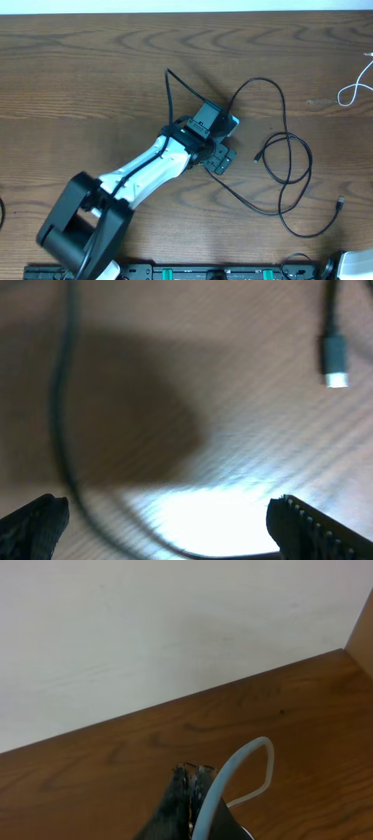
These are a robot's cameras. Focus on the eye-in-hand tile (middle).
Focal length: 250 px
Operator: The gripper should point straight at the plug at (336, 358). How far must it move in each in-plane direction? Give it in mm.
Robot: right 92 millimetres, then up 42 millimetres
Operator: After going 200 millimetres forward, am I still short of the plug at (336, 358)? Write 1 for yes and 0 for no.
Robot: 0
